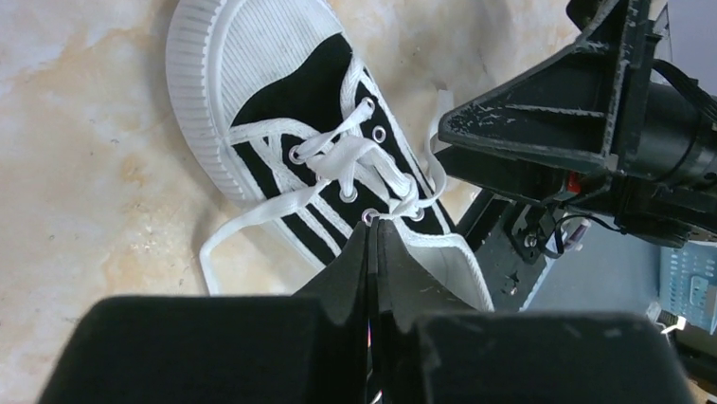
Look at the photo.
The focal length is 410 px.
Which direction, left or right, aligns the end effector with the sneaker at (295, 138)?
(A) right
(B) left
B

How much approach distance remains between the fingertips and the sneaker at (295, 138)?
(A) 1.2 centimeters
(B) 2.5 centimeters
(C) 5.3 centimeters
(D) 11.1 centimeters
C

